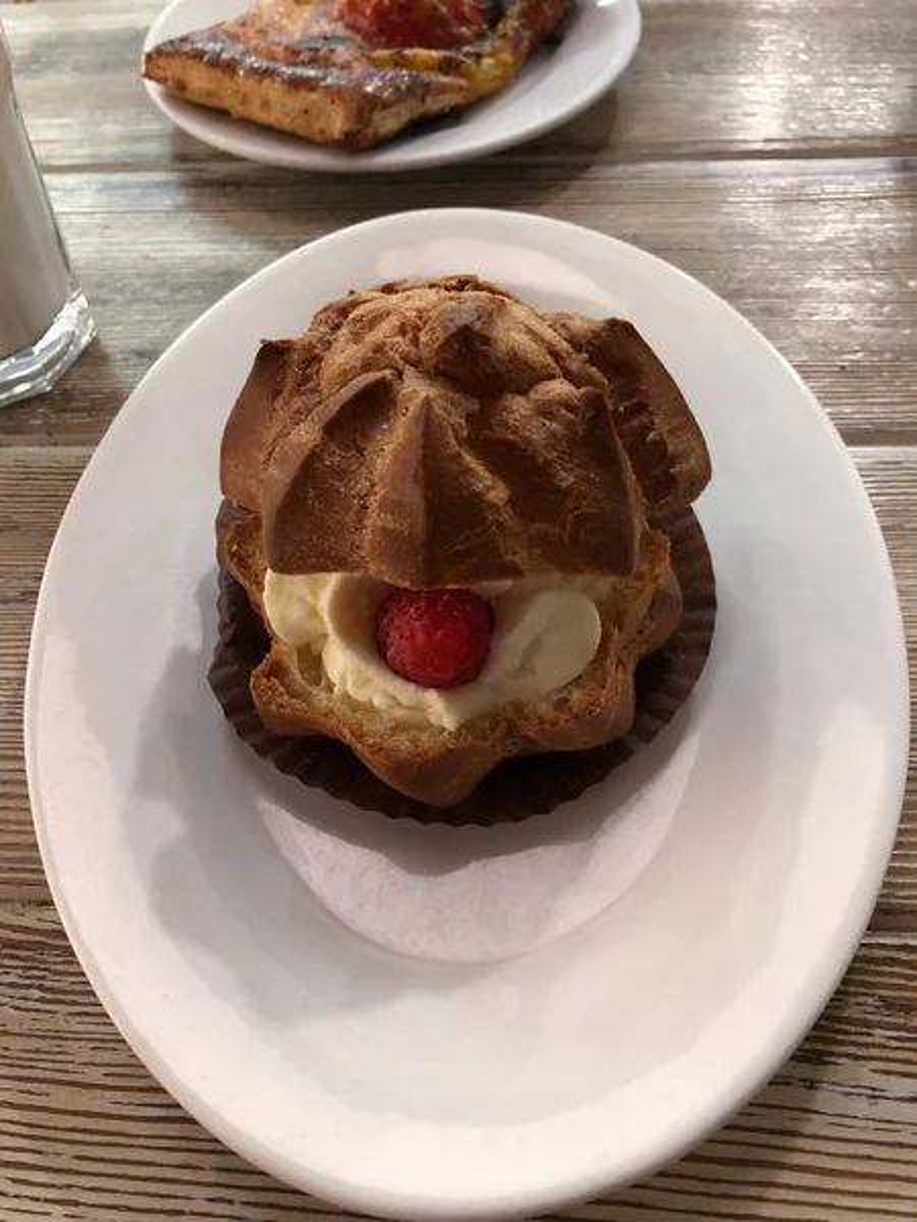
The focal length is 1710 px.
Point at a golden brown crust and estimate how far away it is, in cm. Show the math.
Location: (459, 500)
Endpoints: (414, 284), (512, 756)
Apparent span = √((512 - 414)² + (756 - 284)²) = 482 px
Real span ≈ 8.9 cm
Distance from the camera = focal length · real span / apparent span = 1710 · 8.9 / 482 = 31.6 cm
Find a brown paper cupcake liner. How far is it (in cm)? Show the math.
Location: (506, 779)
Endpoints: (241, 738), (693, 685)
Apparent span = √((693 - 241)² + (738 - 685)²) = 455 px
Real span ≈ 8.8 cm
Distance from the camera = focal length · real span / apparent span = 1710 · 8.8 / 455 = 33.1 cm
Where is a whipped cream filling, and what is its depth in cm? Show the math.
Location: (508, 673)
Endpoints: (272, 628), (598, 644)
Apparent span = √((598 - 272)² + (644 - 628)²) = 326 px
Real span ≈ 6.1 cm
Distance from the camera = focal length · real span / apparent span = 1710 · 6.1 / 326 = 32.0 cm
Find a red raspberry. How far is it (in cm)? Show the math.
Location: (435, 636)
Endpoints: (375, 628), (490, 642)
Apparent span = √((490 - 375)² + (642 - 628)²) = 116 px
Real span ≈ 2.1 cm
Distance from the camera = focal length · real span / apparent span = 1710 · 2.1 / 116 = 31.0 cm
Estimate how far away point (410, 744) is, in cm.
31.8
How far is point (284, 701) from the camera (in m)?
0.324
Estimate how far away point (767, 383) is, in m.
0.373
